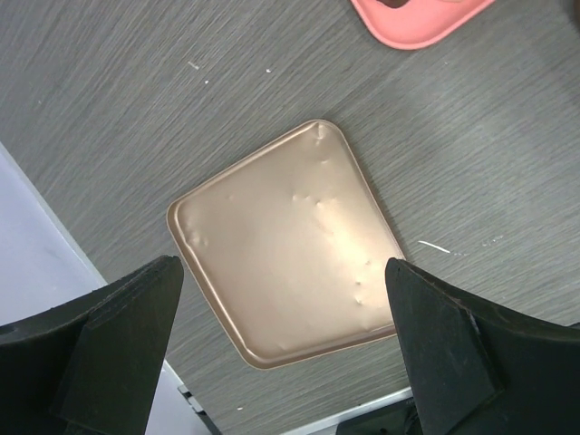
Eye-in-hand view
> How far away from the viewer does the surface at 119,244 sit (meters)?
Close to 0.377 m.
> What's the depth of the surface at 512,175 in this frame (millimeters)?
243 mm, roughly.
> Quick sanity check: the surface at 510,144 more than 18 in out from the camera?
no
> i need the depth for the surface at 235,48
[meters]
About 0.280 m.
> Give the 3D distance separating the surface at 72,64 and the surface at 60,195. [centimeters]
About 13.8 cm apart.
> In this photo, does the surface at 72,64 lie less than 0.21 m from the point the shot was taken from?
no
